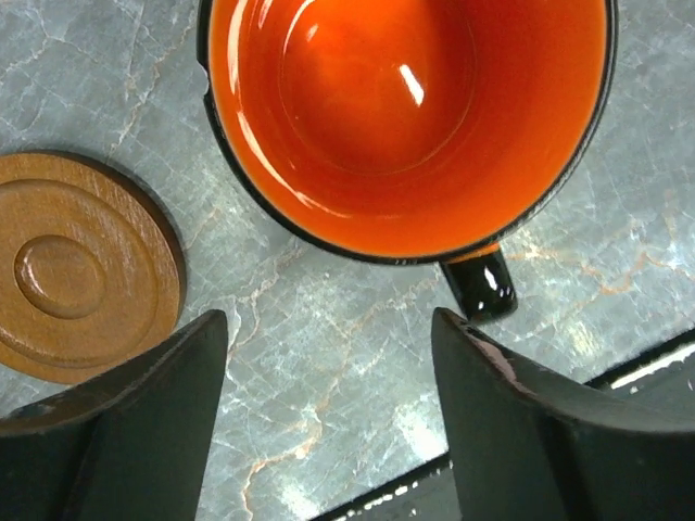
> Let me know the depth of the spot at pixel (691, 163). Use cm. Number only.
20.2
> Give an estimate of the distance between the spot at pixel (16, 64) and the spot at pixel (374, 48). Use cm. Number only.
14.1
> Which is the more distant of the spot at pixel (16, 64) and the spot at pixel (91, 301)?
spot at pixel (91, 301)
